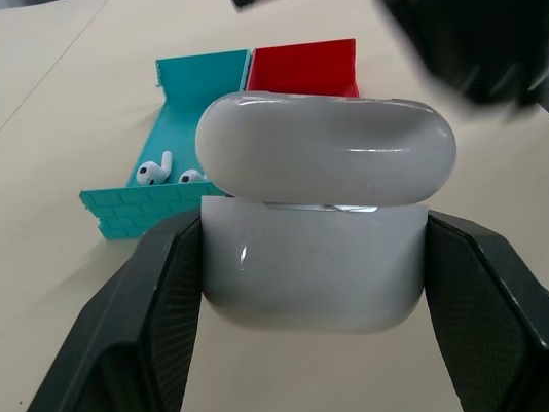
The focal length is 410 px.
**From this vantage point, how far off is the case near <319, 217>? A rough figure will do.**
Around 8 cm.

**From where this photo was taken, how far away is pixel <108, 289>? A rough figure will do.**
Around 7 cm.

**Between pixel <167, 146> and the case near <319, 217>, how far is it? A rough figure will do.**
Around 25 cm.

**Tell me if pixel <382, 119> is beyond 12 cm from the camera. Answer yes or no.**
No.

